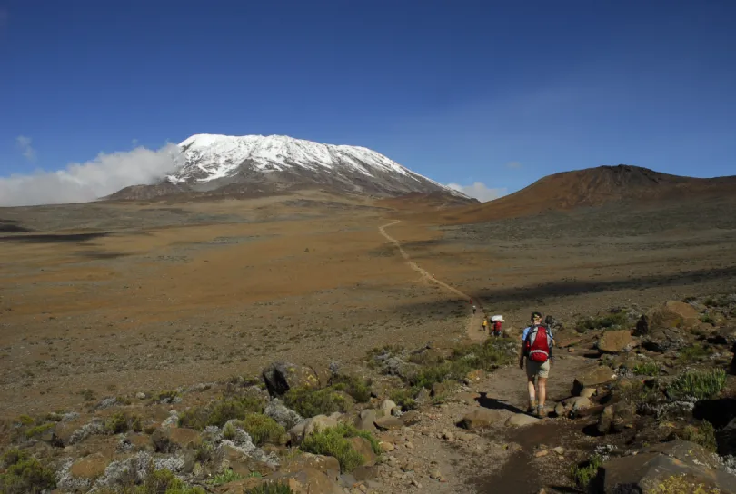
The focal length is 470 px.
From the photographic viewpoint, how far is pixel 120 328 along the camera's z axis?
23.0m

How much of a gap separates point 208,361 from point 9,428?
6959 millimetres

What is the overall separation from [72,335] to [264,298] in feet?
35.7

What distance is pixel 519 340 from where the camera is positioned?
14.1 metres

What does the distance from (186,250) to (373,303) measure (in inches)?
1314

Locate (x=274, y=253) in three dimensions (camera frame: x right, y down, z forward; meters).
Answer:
(-9.66, 0.71, 48.78)

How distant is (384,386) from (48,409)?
870 cm

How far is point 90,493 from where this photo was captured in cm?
523

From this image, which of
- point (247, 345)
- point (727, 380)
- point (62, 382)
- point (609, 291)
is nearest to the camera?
point (727, 380)

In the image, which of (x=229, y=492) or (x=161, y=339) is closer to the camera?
(x=229, y=492)

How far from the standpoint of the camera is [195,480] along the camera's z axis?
5.45 metres

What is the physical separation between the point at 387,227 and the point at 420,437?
67436 millimetres

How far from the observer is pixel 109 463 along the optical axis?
602 cm

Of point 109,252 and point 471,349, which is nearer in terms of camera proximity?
point 471,349

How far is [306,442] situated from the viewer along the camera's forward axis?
6.08 m

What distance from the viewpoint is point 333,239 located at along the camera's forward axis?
59.0 metres

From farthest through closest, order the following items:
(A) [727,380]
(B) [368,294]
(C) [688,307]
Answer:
(B) [368,294], (C) [688,307], (A) [727,380]

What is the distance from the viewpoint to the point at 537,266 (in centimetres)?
3553

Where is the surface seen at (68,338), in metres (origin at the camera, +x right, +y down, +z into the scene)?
(-13.46, 4.11, 21.14)

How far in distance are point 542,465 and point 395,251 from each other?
4206 cm

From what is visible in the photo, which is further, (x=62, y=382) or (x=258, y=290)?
(x=258, y=290)

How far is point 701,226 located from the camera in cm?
4788

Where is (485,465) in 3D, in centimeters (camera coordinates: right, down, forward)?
(144, 268, 577)
